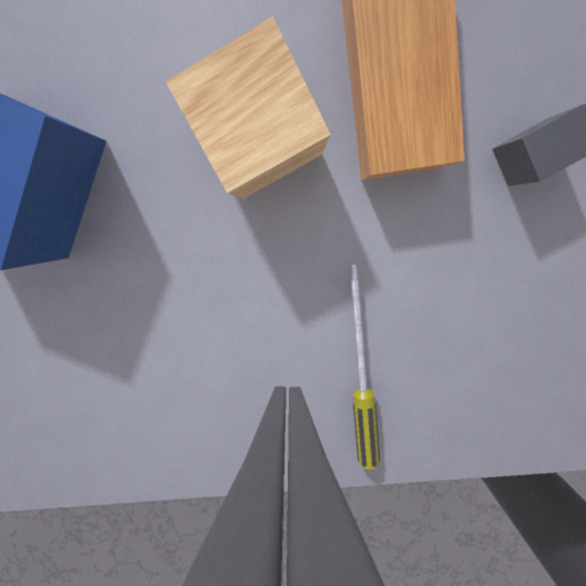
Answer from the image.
**Question:** need distance point x=317, y=298 to the cube at x=251, y=110
**Answer:** That's roughly 11.7 cm.

**Question:** need distance the screwdriver at x=363, y=392 to the block at x=404, y=85
**Answer:** That's roughly 17.6 cm.

**Question:** need distance point x=530, y=297 to point x=397, y=523
**Answer:** That's roughly 95.5 cm.

**Question:** need distance point x=26, y=448 to point x=100, y=568
**Answer:** That's roughly 103.6 cm.

